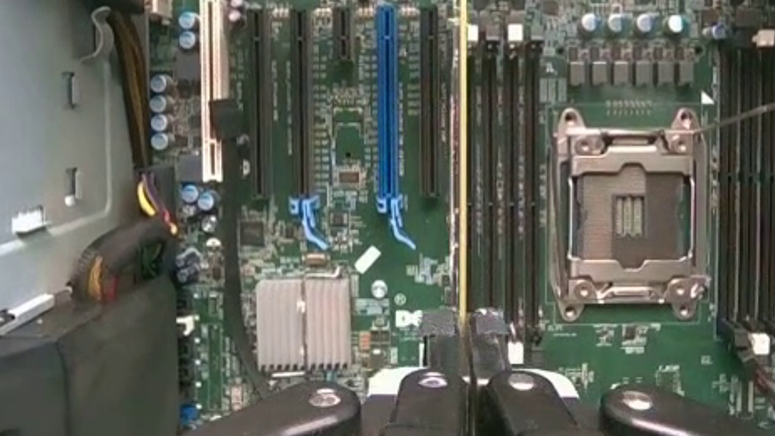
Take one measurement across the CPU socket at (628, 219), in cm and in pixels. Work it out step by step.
True span ~ 8.3 cm
Opposite edges: (628, 129), (628, 302)
Span in pixels = 302 - 129 = 173 px
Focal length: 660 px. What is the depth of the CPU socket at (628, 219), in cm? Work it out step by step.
Distance from the camera = focal length * true span / span in pixels = 660 * 8.3 / 173 = 31.7 cm
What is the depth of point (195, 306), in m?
0.32
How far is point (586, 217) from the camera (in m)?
0.32
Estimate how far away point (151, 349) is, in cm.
27.2
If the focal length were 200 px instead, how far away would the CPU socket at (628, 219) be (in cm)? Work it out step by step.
Distance from the camera = focal length * true span / span in pixels = 200 * 8.3 / 173 = 9.6 cm
